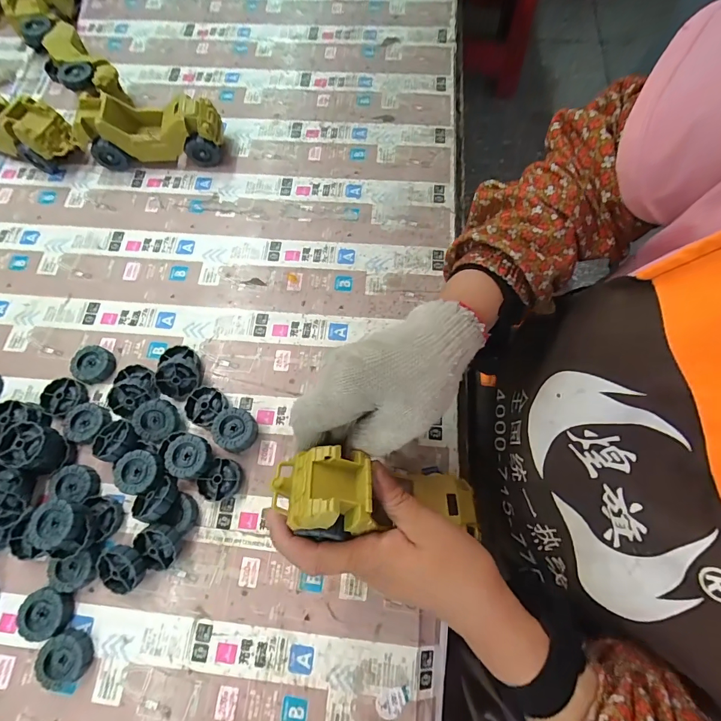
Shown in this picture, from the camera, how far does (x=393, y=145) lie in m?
0.481

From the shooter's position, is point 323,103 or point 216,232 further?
point 323,103

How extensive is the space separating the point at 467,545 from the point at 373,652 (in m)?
0.139

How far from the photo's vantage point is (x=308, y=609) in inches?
12.80

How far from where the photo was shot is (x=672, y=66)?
0.799 ft

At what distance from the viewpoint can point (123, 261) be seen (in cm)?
44.3

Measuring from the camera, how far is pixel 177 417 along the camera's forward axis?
1.213 feet

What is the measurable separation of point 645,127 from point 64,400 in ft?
1.755

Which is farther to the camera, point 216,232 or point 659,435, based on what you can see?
point 216,232

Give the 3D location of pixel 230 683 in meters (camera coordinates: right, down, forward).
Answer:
(-0.106, 0.264, 0.312)

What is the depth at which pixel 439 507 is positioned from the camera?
30.2 centimetres

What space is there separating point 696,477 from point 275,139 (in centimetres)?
53.8

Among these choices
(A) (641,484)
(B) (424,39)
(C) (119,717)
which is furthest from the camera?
(B) (424,39)

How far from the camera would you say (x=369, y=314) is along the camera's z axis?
16.49 inches

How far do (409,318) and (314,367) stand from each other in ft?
0.484

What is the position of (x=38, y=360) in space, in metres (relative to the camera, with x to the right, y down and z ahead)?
(-0.339, 0.000, 0.403)

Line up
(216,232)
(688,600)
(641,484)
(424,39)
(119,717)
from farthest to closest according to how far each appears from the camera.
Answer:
(424,39), (216,232), (119,717), (641,484), (688,600)

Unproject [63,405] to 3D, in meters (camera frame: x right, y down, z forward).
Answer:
(-0.295, 0.044, 0.379)

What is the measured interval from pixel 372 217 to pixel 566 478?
0.340 metres

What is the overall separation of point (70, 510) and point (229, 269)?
0.904 feet

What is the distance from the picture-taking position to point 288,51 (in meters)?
0.539

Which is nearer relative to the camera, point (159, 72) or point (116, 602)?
point (116, 602)

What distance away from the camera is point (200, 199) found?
46.8 cm
